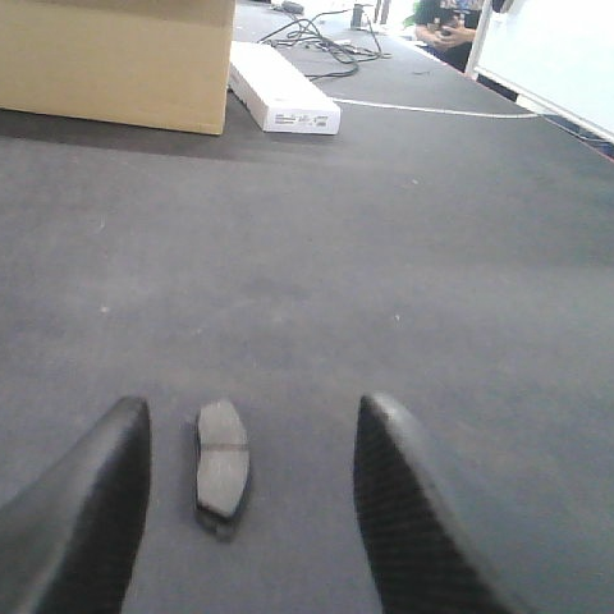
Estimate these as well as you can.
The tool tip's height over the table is 0.232 m.
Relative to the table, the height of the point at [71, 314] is 0.000 m.
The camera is 0.316 m above the table.
